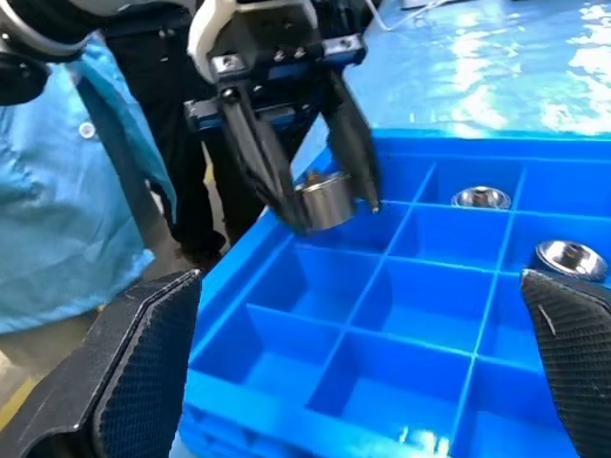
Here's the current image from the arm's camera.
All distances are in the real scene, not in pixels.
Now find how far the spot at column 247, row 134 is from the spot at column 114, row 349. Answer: 153 mm
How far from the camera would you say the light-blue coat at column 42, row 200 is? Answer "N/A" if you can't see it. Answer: 512 mm
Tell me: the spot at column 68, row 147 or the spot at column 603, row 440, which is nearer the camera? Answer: the spot at column 603, row 440
